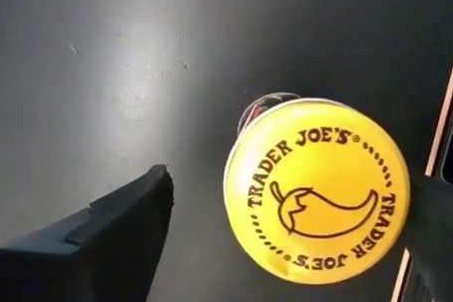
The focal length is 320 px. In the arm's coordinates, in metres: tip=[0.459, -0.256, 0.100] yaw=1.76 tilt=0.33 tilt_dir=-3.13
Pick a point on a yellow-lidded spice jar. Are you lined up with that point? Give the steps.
Yellow-lidded spice jar: pixel (315, 196)
Where the gripper would land: (279, 182)
Error right in the image ≈ 0.004 m
Error up in the image ≈ 0.002 m
Image right, in the arm's axes = (cos(yaw), sin(yaw)) = (cos(1.76), sin(1.76)) = (-0.188, 0.982)
Image up, in the arm's axes = (-sin(yaw), cos(yaw)) = (-0.982, -0.188)
Move = error right × image right + error up × image up = 0.004 × (-0.188, 0.982) + 0.002 × (-0.982, -0.188) = (-0.003, 0.004) m
New position = tip + move = (0.459, -0.256) + (-0.003, 0.004) = (0.456, -0.252) m
Length of the move = √((-0.003)² + 0.004²) = 0.005 m
Lined up (within 0.02 m)? 0.005 < 0.02, so yes
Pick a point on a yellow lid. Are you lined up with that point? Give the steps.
Yellow lid: pixel (404, 207)
Where the gripper would land: (279, 182)
Error right in the image ≈ 0.028 m
Error up in the image ≈ -0.001 m
Image right, in the arm's axes = (cos(yaw), sin(yaw)) = (cos(1.76), sin(1.76)) = (-0.188, 0.982)
Image up, in the arm's axes = (-sin(yaw), cos(yaw)) = (-0.982, -0.188)
Move = error right × image right + error up × image up = 0.028 × (-0.188, 0.982) + (-0.001) × (-0.982, -0.188) = (-0.004, 0.028) m
New position = tip + move = (0.459, -0.256) + (-0.004, 0.028) = (0.455, -0.228) m
Length of the move = √((-0.004)² + 0.028²) = 0.028 m
Lined up (within 0.02 m)? 0.028 ≥ 0.02, so no
